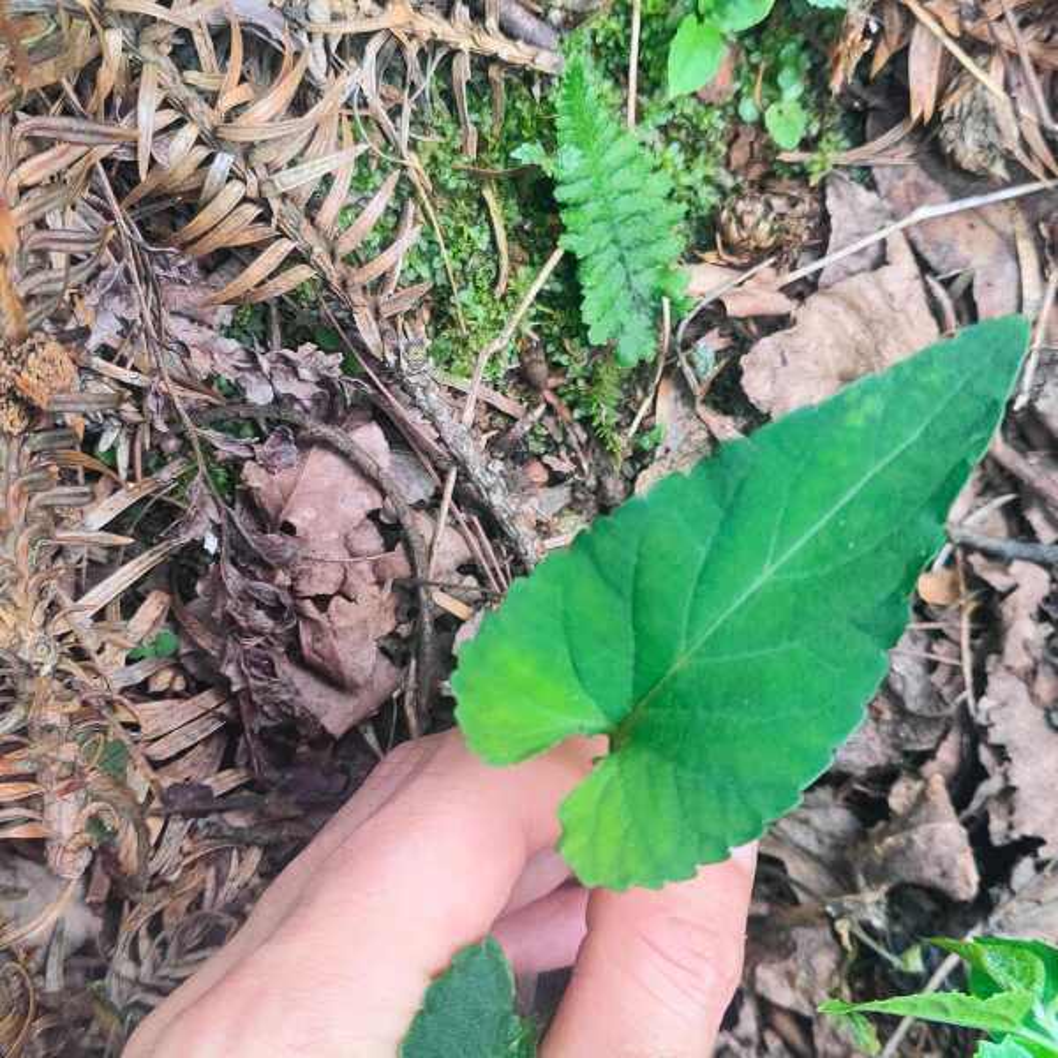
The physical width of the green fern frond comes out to 17 mm.
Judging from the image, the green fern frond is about 48 mm long.
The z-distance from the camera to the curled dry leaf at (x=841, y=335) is 251 mm.
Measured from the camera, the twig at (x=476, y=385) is 238 mm away.
